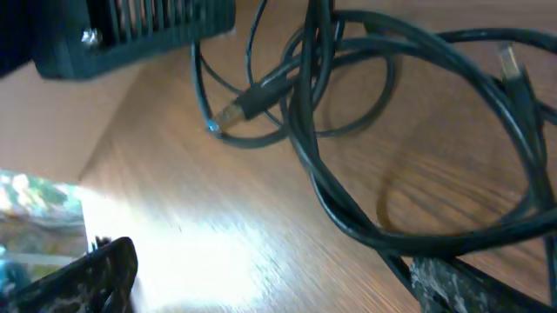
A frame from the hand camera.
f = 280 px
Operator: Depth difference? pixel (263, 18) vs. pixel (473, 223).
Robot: 263 millimeters
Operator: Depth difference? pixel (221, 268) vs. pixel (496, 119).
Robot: 117 millimeters
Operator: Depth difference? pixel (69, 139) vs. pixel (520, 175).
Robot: 569 millimeters
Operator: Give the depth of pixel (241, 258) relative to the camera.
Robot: 292 millimeters
